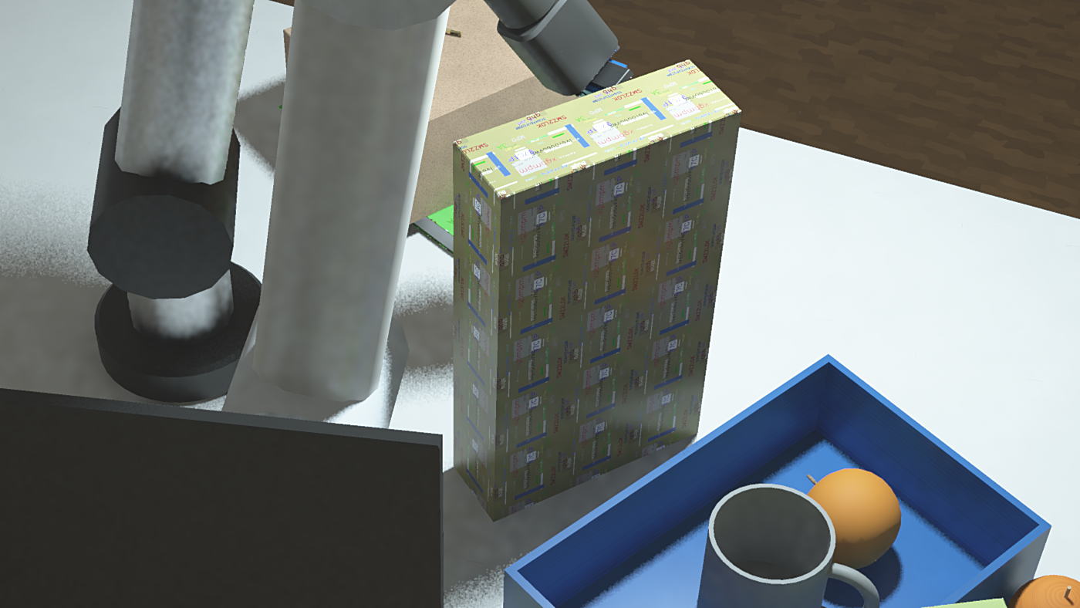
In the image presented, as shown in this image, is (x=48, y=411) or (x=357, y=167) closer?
(x=48, y=411)

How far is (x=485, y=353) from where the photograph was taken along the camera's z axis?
4.047 feet

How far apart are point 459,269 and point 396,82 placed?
0.281 meters

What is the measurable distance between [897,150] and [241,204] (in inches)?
51.29

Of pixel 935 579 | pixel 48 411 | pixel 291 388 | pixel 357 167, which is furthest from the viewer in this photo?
pixel 935 579

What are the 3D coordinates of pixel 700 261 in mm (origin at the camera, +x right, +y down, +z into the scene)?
(106, -28, 1266)

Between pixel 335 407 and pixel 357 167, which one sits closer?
pixel 357 167

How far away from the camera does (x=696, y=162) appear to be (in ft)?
3.924

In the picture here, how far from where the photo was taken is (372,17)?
0.903 m

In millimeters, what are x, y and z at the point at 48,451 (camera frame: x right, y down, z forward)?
(-202, 61, 787)

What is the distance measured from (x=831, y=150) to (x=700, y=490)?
53.87 inches

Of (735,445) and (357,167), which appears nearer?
(357,167)

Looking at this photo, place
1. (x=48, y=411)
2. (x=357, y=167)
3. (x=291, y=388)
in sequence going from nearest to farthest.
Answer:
(x=48, y=411), (x=357, y=167), (x=291, y=388)

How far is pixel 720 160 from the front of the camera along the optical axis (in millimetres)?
1208

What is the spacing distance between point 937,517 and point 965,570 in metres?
0.043

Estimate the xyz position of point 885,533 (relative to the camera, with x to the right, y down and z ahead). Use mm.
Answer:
(229, 152, 1273)

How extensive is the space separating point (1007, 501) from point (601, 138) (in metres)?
0.373

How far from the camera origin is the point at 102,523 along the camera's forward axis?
0.817 metres

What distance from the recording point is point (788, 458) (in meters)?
1.382

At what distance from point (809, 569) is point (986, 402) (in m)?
0.237

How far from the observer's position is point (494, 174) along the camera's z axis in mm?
1136

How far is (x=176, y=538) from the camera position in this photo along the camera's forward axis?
0.819 m

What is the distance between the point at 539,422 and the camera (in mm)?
1287
